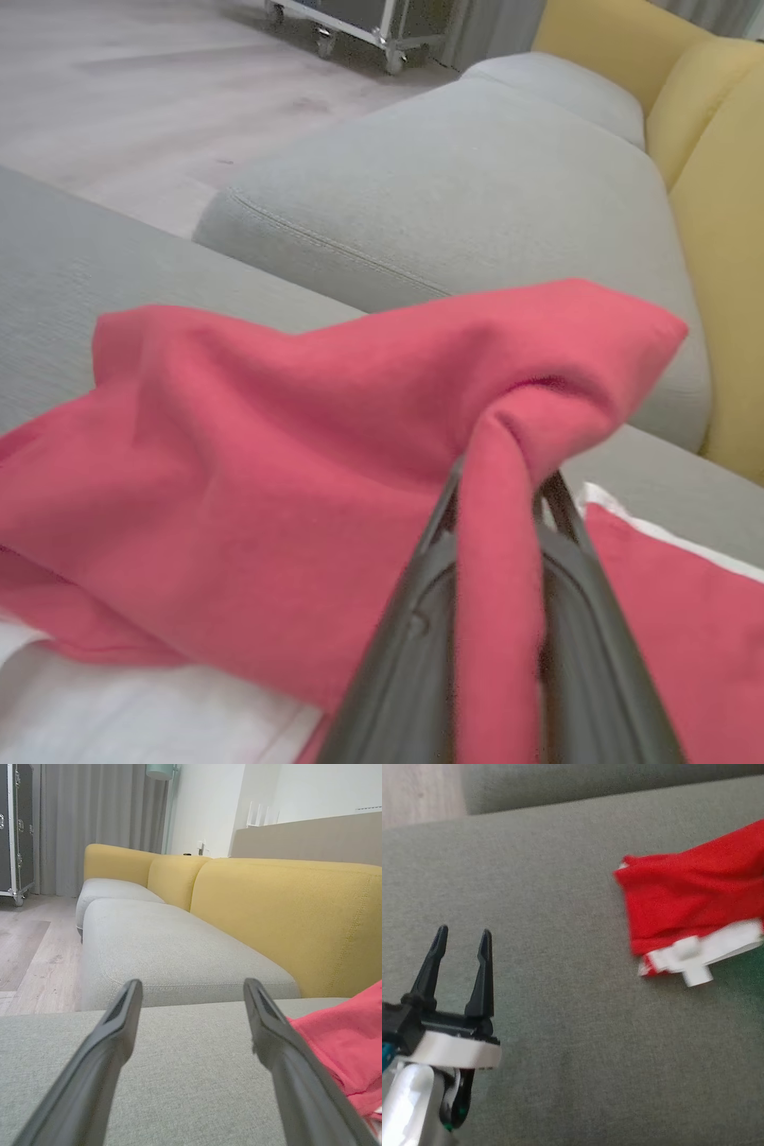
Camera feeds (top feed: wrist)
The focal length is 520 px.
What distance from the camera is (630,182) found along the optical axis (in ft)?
2.973

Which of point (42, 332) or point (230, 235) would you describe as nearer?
point (42, 332)

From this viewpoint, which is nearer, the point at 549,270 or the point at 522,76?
the point at 549,270

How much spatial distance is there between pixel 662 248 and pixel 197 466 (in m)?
0.773

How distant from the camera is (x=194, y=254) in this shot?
382 millimetres

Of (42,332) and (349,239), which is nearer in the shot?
(42,332)

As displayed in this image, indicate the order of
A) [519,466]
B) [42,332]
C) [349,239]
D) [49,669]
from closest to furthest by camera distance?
[519,466], [49,669], [42,332], [349,239]

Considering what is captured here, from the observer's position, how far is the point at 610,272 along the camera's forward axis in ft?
1.852

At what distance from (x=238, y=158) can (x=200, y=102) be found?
0.350m

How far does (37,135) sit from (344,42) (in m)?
1.795

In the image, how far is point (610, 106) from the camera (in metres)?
1.654

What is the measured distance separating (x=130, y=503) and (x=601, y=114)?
5.649 feet

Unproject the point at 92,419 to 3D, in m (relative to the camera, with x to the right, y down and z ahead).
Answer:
(-0.081, 0.011, 0.168)

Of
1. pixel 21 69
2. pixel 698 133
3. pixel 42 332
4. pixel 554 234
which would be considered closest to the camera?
pixel 42 332

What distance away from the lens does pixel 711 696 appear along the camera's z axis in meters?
0.157

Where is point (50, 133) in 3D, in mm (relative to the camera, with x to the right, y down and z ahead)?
(-681, -515, 1276)

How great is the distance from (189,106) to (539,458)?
5.827 ft

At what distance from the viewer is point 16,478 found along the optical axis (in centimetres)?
14.6

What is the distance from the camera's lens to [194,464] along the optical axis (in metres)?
0.124

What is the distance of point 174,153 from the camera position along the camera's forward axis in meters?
1.345

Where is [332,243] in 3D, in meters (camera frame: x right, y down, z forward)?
(-0.042, -0.127, 0.514)

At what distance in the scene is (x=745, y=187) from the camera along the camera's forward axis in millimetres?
732

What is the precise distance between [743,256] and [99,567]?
2.495 ft
